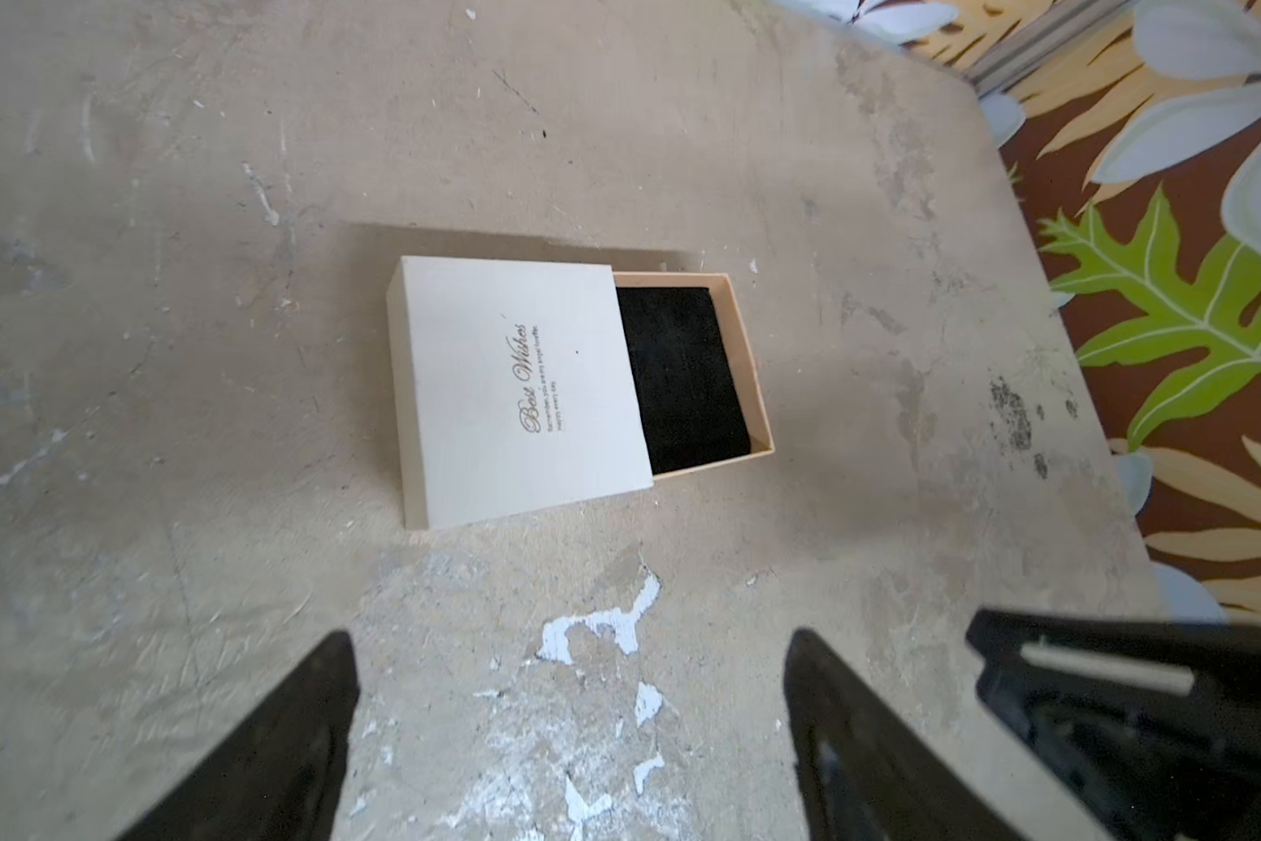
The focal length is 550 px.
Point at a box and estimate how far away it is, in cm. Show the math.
Pixel: (522, 343)
Edges: (569, 263), (590, 497)
Span in pixels = sqrt((590 - 569)**2 + (497 - 263)**2) = 235 px
True span ~ 8.9 cm
Depth = focal length * true span / span in pixels = 550 * 8.9 / 235 = 20.8 cm
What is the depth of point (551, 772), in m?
0.21
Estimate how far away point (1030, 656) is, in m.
0.17
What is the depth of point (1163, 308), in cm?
52.6
